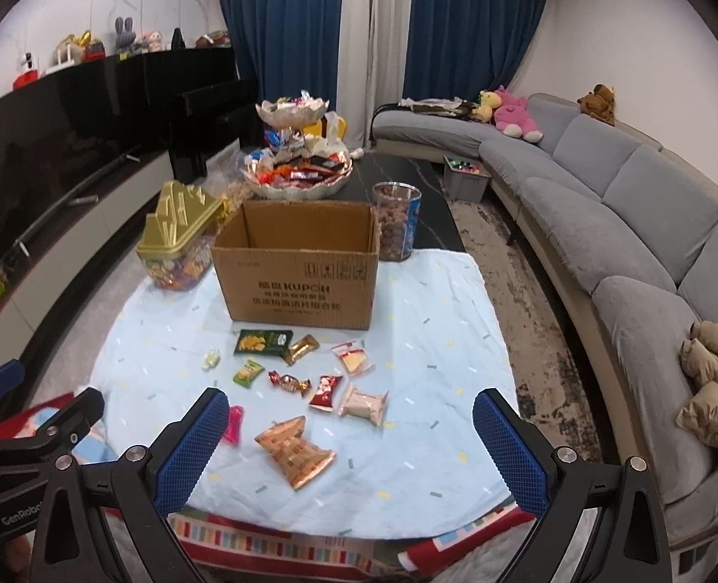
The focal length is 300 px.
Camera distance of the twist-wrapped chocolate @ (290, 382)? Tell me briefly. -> Approximately 0.382 m.
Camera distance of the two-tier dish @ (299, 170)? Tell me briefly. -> Approximately 0.668 m.
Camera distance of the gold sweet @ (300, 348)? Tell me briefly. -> Approximately 0.438 m.
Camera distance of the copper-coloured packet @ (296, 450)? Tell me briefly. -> Approximately 0.298 m.
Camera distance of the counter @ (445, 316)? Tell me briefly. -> Approximately 0.510 m.
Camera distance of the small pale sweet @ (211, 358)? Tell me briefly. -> Approximately 0.411 m.
